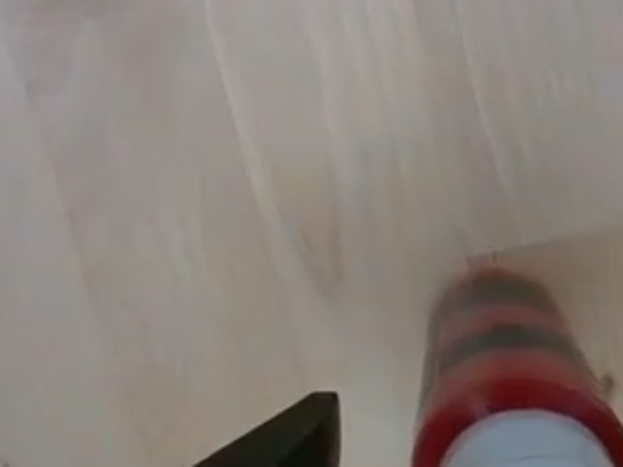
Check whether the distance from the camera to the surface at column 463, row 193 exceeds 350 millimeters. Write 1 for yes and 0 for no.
0
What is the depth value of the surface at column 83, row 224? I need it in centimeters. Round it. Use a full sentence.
The surface at column 83, row 224 sits 19 centimeters from the camera.
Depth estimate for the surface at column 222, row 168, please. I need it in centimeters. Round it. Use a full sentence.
In this image, the depth of the surface at column 222, row 168 is roughly 18 centimeters.
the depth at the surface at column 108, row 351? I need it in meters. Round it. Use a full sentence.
The distance between the lens and the surface at column 108, row 351 is 0.19 meters.
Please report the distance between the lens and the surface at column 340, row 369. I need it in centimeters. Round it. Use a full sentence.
Along the camera's viewing axis, the surface at column 340, row 369 is 18 centimeters out.
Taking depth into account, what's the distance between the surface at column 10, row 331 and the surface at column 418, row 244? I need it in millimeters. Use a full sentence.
The actual distance between the surface at column 10, row 331 and the surface at column 418, row 244 is close to 107 millimeters.
